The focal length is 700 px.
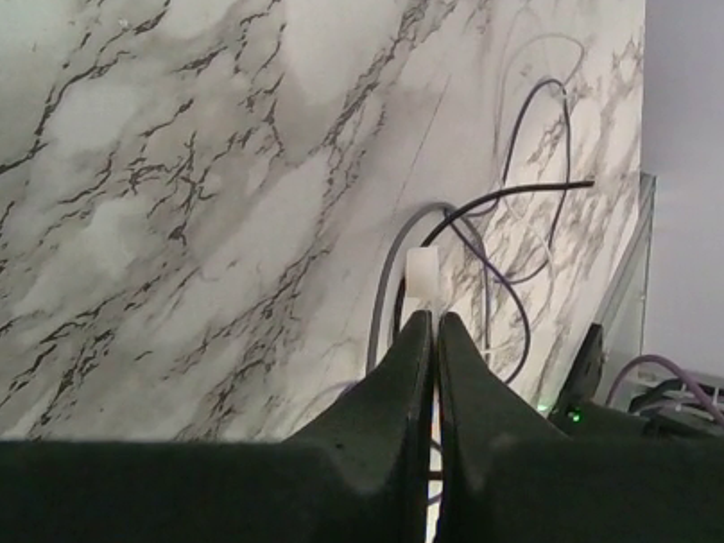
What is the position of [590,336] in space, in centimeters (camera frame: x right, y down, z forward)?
(18.5, 5.2, 55.5)

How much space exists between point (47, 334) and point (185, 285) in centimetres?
3.6

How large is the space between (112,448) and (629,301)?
2.373 feet

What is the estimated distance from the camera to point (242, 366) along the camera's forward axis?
204 mm

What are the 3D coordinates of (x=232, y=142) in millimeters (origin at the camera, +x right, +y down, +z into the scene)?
(-33, -33, 182)

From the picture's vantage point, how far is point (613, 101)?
1.623 ft

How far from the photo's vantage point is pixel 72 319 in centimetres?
15.4

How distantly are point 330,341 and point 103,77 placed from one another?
0.391ft

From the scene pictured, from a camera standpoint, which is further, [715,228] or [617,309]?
[715,228]

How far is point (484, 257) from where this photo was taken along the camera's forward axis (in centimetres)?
33.8

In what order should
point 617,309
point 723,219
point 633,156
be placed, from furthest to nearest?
point 723,219, point 617,309, point 633,156

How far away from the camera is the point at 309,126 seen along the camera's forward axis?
0.206m

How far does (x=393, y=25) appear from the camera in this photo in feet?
0.760

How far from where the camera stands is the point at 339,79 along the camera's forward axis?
0.213m

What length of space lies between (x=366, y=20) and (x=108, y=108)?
0.321ft

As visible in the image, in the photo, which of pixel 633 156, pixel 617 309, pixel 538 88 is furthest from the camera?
pixel 617 309

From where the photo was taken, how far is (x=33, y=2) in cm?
13.2

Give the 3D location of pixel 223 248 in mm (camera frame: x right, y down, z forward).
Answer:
(-36, -6, 187)

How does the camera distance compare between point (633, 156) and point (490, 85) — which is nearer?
point (490, 85)

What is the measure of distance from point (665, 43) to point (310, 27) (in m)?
0.523

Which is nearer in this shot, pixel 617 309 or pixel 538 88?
pixel 538 88

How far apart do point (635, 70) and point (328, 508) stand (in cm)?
56.6

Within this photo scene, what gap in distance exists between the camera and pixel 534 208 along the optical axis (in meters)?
0.387
